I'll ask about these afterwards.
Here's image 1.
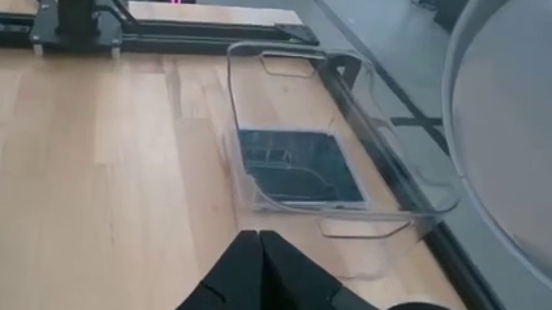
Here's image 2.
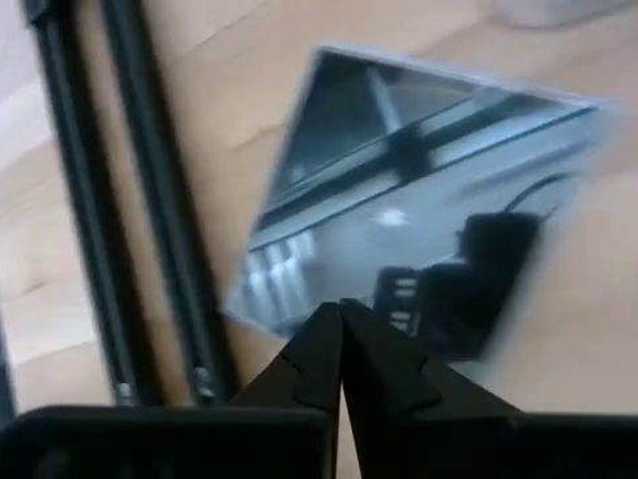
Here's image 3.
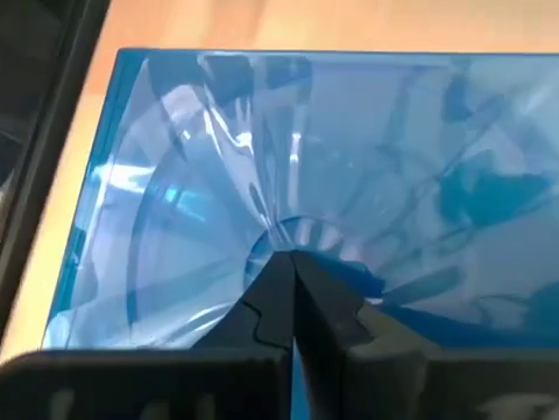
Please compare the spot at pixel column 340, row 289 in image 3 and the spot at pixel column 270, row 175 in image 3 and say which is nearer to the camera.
spot at pixel column 340, row 289 in image 3
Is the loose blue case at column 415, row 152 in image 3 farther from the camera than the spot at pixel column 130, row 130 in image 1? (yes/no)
no
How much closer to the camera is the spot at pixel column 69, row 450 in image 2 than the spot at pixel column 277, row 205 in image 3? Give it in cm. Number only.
8.2
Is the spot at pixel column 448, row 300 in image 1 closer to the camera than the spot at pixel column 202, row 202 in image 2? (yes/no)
no
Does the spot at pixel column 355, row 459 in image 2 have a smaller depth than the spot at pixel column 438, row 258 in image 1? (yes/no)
yes
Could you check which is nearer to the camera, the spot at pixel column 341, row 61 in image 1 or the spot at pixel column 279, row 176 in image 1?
spot at pixel column 279, row 176 in image 1
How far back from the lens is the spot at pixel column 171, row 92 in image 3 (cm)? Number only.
13.2
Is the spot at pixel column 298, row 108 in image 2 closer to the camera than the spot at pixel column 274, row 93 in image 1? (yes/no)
yes
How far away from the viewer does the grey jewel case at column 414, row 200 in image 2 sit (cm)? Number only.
19.7
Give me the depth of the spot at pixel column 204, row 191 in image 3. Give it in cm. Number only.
12.4
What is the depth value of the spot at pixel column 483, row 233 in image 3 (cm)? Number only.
10.9
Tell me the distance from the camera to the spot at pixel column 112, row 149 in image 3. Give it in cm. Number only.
13.4
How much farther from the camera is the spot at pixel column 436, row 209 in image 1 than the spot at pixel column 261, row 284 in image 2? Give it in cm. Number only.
26.3
